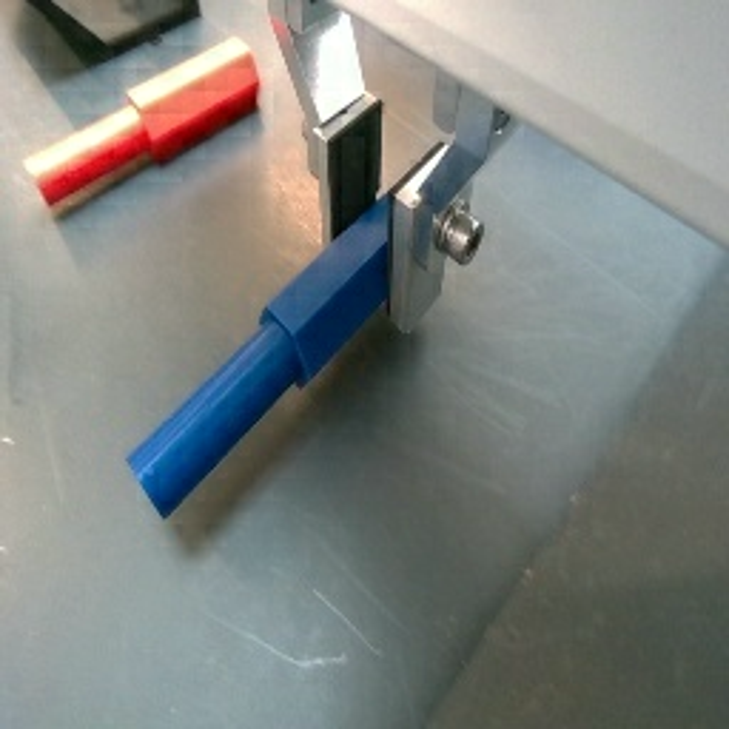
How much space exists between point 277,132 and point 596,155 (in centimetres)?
17.2

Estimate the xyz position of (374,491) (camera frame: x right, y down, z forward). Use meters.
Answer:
(0.005, 0.028, 0.129)

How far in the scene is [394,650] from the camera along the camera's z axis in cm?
11.0

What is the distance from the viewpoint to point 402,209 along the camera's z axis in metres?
0.12

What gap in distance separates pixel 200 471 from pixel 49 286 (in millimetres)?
95

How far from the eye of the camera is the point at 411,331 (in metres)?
0.15

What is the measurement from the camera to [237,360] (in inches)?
5.10

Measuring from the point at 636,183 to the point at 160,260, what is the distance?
159mm

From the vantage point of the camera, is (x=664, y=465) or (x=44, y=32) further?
(x=44, y=32)

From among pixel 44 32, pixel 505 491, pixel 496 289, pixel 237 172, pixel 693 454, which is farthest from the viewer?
pixel 44 32

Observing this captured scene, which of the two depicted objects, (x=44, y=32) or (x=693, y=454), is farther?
(x=44, y=32)

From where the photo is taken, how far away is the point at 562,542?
11.0 cm

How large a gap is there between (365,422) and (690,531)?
0.08 metres

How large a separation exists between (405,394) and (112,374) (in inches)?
3.83

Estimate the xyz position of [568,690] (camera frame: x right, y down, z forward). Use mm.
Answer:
(41, 47, 84)

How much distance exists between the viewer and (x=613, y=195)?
0.615 feet

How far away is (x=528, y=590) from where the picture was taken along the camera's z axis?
0.347 ft

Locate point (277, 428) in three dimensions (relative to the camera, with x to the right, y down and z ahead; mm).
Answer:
(-24, 15, 138)

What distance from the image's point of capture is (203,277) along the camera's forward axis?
167 mm

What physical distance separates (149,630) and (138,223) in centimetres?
12.2

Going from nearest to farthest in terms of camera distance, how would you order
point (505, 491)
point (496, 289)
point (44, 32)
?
point (505, 491), point (496, 289), point (44, 32)

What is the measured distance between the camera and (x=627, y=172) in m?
0.06
